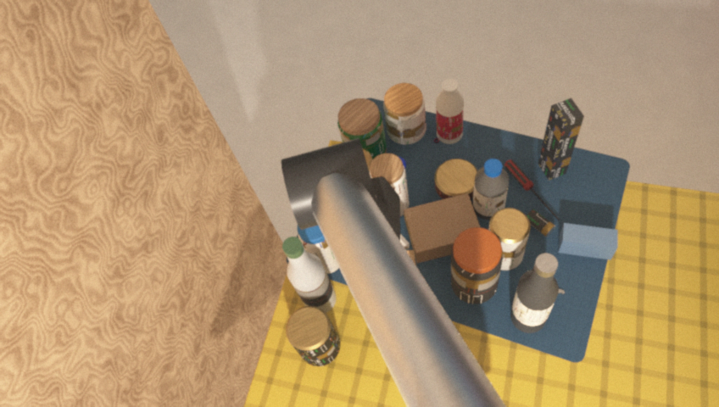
I want the one farther from the camera, point 408,304 or the jar at 476,264.
the jar at 476,264
How far does the camera sit from the bottle at 490,189?
41.8 inches
Distance of the battery at 540,223 from the lens?
43.6 inches
point 331,119 vs point 704,397, which is further away
point 331,119
Could you estimate how far point 317,358 is from the camera?
39.7 inches
What depth does the camera see point 439,100 at?
45.4 inches
dist the battery at 540,223 to point 439,100?
11.6 inches
What's the depth to point 563,119?
40.1 inches
